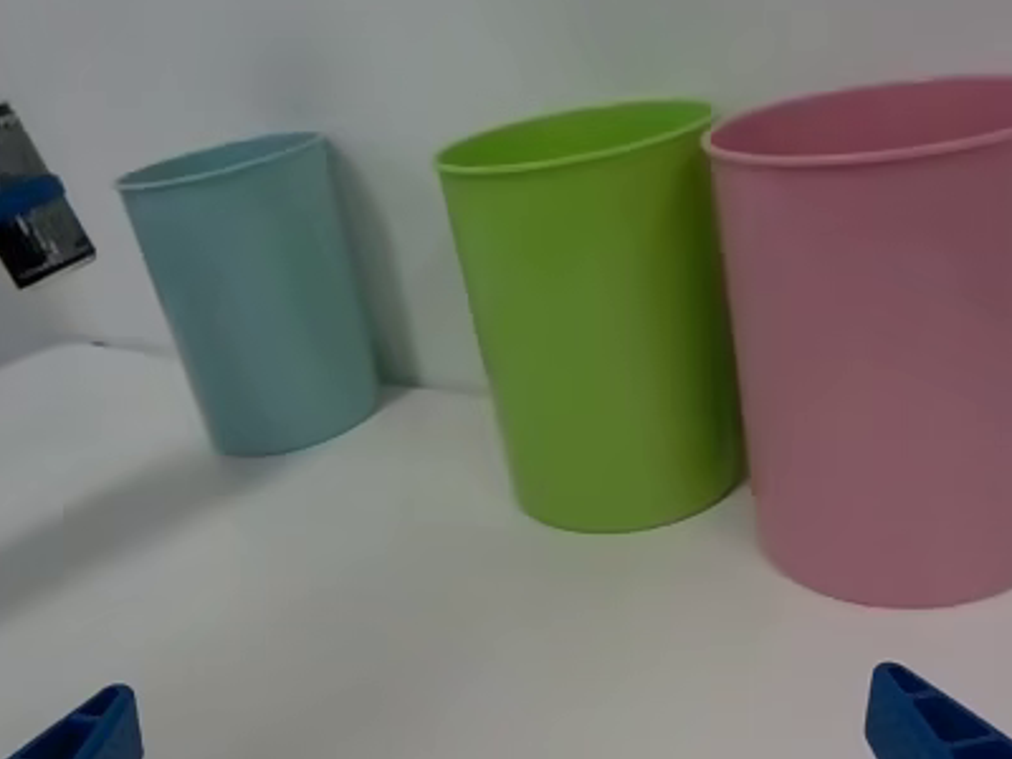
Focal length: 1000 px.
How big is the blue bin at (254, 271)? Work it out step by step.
Actual size ≈ 25.3 cm
Edges: (218, 148), (304, 447)
Size in pixels = √((304 - 218)² + (447 - 148)²) = 311 px
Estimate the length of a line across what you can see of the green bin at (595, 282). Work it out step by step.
Actual size ≈ 25.0 cm
Edges: (570, 111), (634, 526)
Size in pixels = √((634 - 570)² + (526 - 111)²) = 420 px
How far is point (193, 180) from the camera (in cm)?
72.9
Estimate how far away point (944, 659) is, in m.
0.439
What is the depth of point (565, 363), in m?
0.533
